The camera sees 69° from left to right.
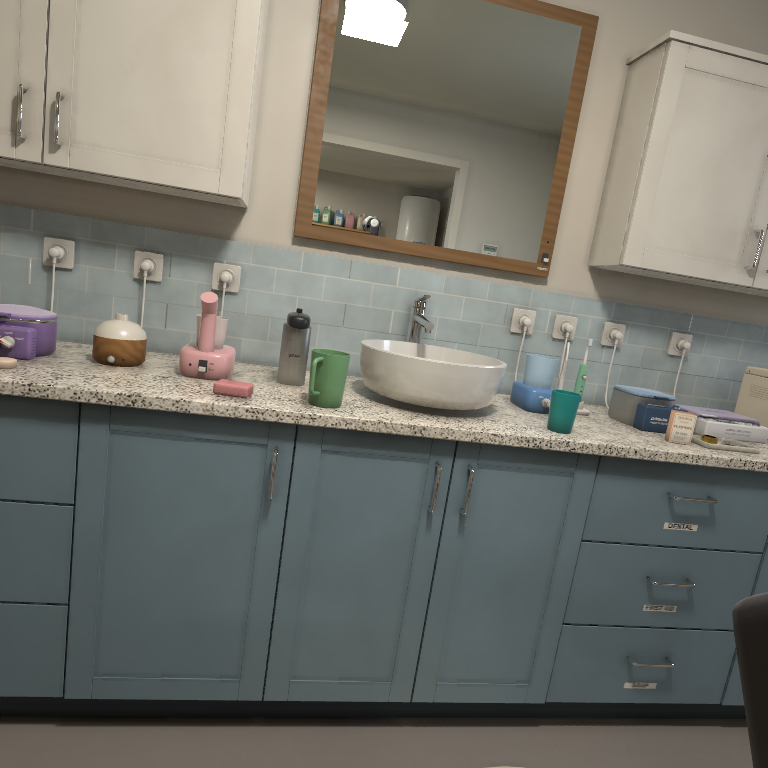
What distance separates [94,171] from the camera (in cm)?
136.8

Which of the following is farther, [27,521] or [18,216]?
[18,216]

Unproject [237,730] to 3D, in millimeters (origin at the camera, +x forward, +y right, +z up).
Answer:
(1381, -365, -864)

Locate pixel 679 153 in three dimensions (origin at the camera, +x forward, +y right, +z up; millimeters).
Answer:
(1605, 857, 668)

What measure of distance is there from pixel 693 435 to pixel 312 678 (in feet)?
3.971

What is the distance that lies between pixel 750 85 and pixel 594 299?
2.380 ft

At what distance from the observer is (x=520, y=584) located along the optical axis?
1413 mm

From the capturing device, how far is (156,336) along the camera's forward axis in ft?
5.426

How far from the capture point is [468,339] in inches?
71.35

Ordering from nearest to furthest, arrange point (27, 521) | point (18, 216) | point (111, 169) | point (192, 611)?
point (27, 521)
point (192, 611)
point (111, 169)
point (18, 216)

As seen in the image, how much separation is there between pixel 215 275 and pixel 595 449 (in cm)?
115.7

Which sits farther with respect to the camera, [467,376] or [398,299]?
[398,299]

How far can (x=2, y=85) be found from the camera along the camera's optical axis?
130.6cm

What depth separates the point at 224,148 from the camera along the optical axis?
1.405 meters

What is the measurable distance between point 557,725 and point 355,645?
2.200 ft

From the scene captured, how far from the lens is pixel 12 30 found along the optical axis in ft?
4.227

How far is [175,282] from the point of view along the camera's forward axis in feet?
5.359

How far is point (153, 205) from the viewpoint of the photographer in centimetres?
159.0

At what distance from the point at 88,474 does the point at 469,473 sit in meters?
0.848

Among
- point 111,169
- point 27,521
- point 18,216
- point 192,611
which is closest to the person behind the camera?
point 27,521

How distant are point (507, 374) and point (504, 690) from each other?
0.934 meters

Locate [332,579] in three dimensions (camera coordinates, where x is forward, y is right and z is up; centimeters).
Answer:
(132.6, -12.3, -46.8)

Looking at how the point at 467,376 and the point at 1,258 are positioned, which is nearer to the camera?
the point at 467,376
